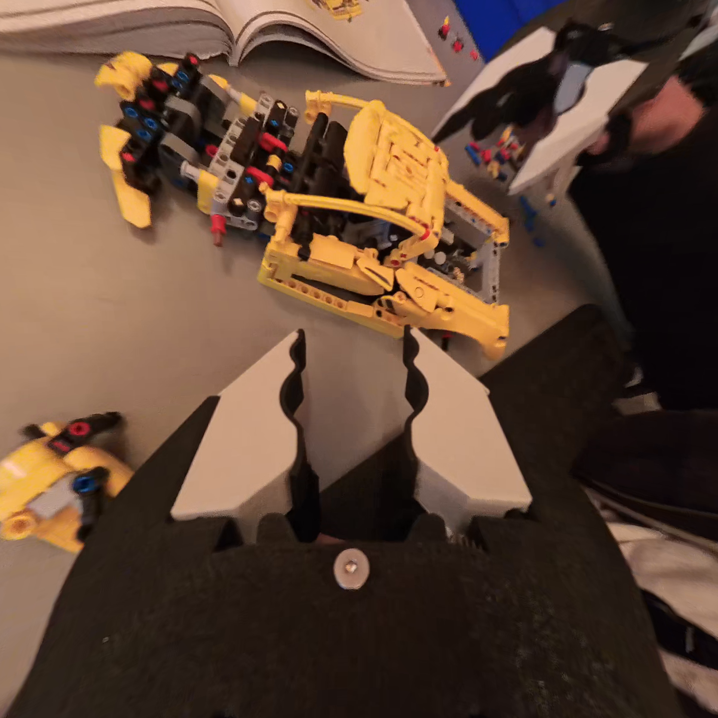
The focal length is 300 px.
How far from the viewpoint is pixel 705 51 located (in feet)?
3.28

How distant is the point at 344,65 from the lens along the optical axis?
250 millimetres

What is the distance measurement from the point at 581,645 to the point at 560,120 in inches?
10.26

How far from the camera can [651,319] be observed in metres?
0.32

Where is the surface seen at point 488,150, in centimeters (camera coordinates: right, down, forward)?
(14.3, -22.9, 33.2)

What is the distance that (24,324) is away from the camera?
0.406 feet

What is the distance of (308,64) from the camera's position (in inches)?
9.49

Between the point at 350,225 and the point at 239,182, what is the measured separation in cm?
6.2

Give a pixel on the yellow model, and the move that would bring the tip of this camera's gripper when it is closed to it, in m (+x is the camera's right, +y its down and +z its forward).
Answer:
(380, 233), offset (0.012, -0.056, 0.016)

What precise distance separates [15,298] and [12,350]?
0.02 m

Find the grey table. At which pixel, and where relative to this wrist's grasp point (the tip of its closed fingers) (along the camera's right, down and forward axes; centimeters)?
[97,310], offset (-11.9, -0.7, -1.6)

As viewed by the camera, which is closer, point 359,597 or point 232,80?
point 359,597

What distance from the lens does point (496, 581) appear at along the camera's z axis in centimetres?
4.8

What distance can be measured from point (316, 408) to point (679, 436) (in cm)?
30.9

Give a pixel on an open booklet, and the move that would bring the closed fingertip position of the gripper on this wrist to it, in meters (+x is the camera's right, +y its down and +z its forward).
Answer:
(295,35), offset (-0.045, -0.215, 0.061)

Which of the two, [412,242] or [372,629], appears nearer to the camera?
[372,629]

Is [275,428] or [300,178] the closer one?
[275,428]

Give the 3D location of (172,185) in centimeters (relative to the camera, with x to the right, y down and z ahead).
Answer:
(-10.3, -9.6, 16.7)

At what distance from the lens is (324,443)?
171 millimetres

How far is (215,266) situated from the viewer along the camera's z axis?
0.17 metres
